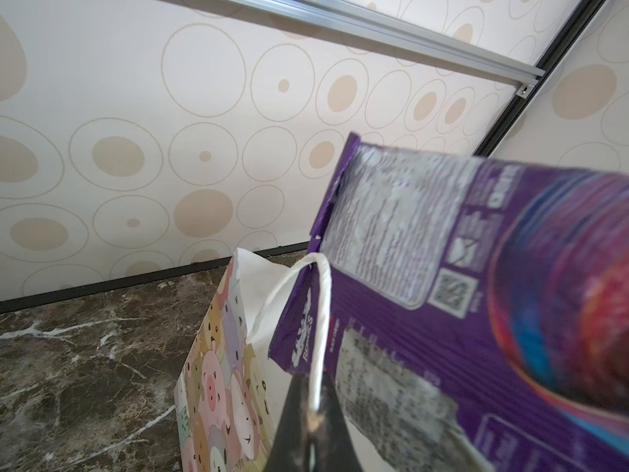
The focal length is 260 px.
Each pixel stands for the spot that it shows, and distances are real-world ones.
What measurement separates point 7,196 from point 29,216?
0.033 meters

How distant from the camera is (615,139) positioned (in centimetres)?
58.7

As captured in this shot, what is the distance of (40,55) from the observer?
0.256 m

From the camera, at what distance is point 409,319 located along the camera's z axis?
9.5cm

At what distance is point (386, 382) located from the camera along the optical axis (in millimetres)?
98

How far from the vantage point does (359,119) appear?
1.675 feet

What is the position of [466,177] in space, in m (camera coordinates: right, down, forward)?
(0.052, -0.019, 0.092)

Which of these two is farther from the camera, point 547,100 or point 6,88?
point 547,100

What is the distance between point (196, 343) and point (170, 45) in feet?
1.019

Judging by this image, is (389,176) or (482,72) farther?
(482,72)

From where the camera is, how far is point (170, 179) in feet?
1.336

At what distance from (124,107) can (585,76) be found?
92.7 centimetres

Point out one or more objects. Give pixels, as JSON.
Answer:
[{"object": "white cord handle", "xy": [320, 310]}]

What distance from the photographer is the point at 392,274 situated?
4.03 inches

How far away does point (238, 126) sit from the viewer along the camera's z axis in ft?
1.330

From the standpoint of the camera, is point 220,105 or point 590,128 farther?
point 590,128

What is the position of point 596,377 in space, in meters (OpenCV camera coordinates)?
(0.066, 0.031, 0.062)

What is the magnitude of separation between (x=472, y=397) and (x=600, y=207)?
0.058 metres
